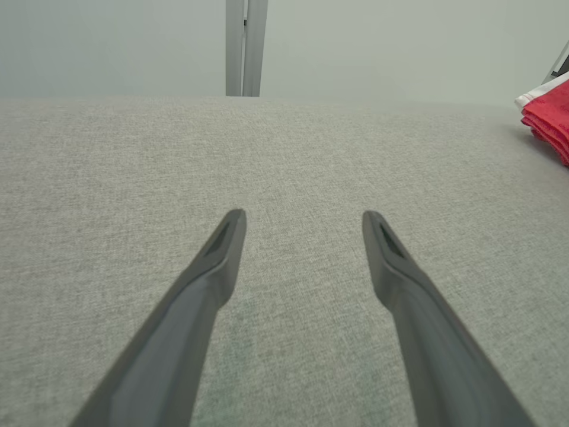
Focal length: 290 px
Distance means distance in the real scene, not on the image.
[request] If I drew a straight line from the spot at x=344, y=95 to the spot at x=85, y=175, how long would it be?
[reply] 653 millimetres
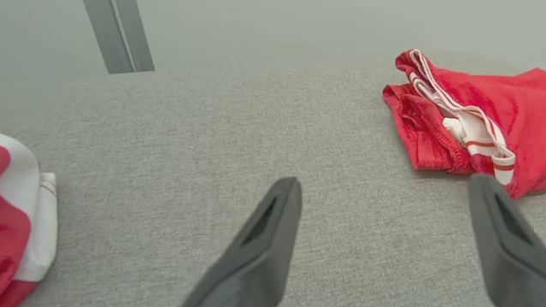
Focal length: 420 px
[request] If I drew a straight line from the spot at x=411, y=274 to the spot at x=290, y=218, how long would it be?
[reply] 154 millimetres
